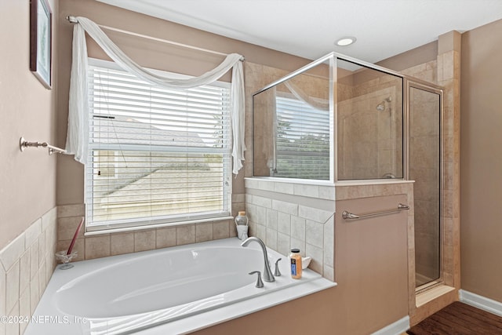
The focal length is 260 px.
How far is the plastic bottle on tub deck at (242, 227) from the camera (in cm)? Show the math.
Edge pixels: (241, 210), (242, 240)
Real size ≈ 29.3 cm
Apparent size = √((242 - 241)² + (240 - 210)²) = 30 px
Depth = focal length × real size / apparent size = 260 × 29.3 / 30 = 253.9 cm
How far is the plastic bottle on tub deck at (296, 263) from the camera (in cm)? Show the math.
Edge pixels: (295, 248), (297, 279)
Real size ≈ 20.7 cm
Apparent size = √((297 - 295)² + (279 - 248)²) = 31 px
Depth = focal length × real size / apparent size = 260 × 20.7 / 31 = 173.6 cm
